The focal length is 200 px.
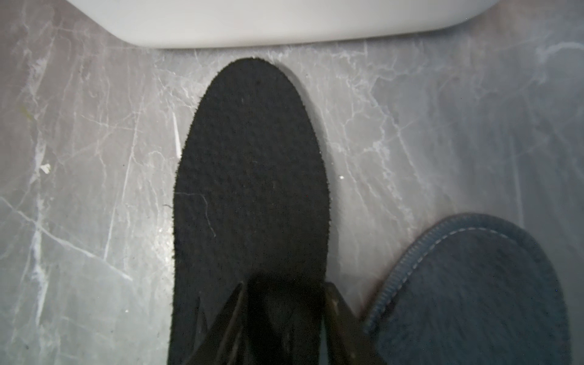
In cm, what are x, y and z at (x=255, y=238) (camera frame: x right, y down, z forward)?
(-1.5, 2.8, 10.2)

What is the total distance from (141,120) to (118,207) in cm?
5.0

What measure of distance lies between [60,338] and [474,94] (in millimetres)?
254

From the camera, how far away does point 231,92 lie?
11.8 cm

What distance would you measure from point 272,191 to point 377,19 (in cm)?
8.8

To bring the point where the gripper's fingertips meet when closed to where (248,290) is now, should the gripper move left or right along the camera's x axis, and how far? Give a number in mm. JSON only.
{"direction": "left", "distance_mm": 19}

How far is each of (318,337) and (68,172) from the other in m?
0.170

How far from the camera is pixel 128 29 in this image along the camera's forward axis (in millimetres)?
100

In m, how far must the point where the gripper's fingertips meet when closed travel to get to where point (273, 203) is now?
0.040

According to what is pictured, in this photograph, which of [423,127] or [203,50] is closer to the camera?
[423,127]

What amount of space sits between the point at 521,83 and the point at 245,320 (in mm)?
167

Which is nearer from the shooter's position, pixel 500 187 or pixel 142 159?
pixel 500 187

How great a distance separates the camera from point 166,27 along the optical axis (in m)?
0.098

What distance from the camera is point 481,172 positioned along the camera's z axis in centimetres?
9.8

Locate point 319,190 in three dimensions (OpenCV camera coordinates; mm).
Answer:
(17, 6, 103)

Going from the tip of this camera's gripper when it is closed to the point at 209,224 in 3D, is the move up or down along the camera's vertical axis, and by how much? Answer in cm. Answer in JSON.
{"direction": "up", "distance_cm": 2.8}

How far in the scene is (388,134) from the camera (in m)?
0.105

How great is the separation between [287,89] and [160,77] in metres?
0.082

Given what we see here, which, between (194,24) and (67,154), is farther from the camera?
(67,154)

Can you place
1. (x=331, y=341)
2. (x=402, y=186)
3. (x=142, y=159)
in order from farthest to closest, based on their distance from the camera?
(x=142, y=159) → (x=402, y=186) → (x=331, y=341)

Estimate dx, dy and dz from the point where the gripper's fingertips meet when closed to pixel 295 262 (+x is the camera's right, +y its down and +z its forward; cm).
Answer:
(0.4, -1.3, 0.3)

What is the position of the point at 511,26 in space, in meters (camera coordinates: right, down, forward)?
(0.116, -0.073, 0.105)

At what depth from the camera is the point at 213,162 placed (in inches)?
4.49

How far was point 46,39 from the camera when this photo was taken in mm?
146

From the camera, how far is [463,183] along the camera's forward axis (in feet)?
0.322

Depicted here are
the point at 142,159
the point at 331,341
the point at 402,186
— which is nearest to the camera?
the point at 331,341

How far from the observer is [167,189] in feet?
0.386
